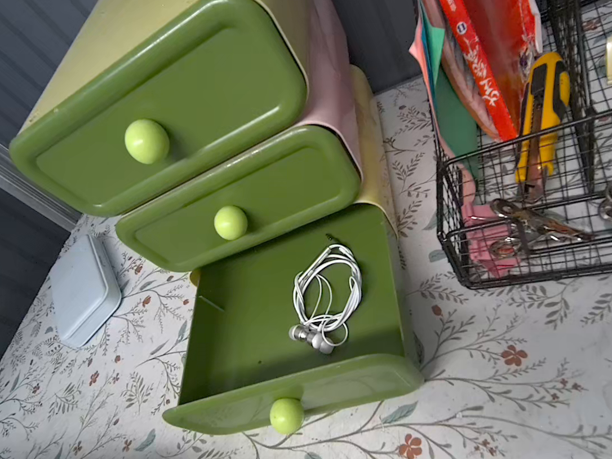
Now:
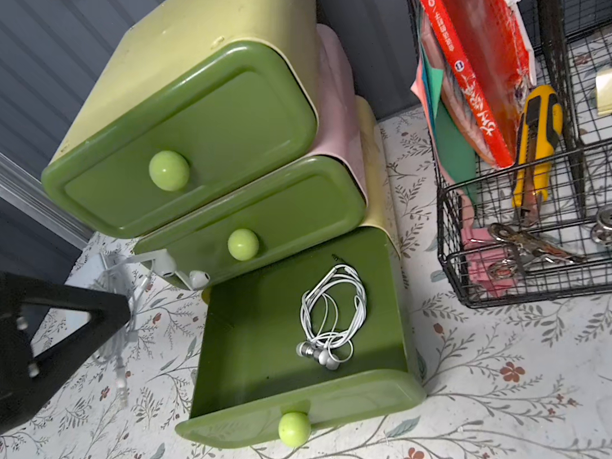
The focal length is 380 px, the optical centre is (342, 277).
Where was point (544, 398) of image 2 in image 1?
[547, 383]
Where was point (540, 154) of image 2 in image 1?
[546, 125]
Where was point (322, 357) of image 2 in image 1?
[316, 340]
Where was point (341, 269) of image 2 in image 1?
[335, 249]
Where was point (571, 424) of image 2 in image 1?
[576, 410]
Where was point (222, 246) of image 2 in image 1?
[208, 225]
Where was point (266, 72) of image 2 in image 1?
[249, 29]
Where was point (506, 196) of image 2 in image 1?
[510, 171]
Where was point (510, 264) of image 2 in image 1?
[513, 242]
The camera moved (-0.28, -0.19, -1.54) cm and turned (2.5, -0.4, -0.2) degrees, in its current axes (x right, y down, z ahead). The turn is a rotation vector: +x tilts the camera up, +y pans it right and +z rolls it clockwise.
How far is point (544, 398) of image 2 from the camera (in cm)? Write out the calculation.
Match in image 1: (547, 383)
Lens distortion: small, but non-square pixels can throw off triangulation
Depth ≈ 25.2 cm
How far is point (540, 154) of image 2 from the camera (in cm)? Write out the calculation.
Match in image 1: (546, 125)
Lens distortion: small, but non-square pixels can throw off triangulation
Depth ≈ 33.1 cm
